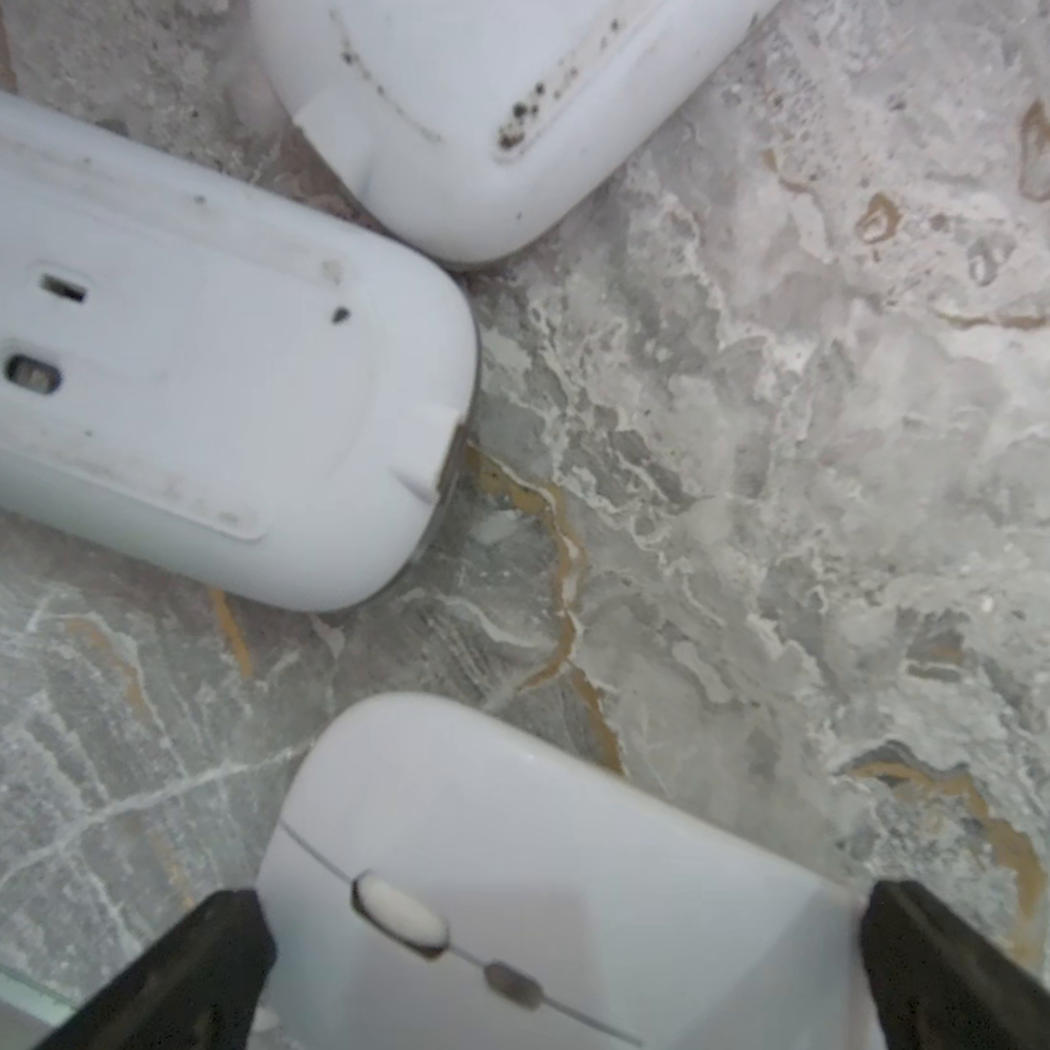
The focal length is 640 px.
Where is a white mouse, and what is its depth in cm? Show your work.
Position in the image: (69, 324)
Opposite edges: (7, 507), (144, 147)
Span in pixels = sqrt((144 - 7)^2 + (507 - 147)^2) = 385 px
True span: about 5.1 cm
Depth = focal length * true span / span in pixels = 640 * 5.1 / 385 = 8.5 cm
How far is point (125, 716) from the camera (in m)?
0.11
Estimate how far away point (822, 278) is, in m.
0.11
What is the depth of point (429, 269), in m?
0.09
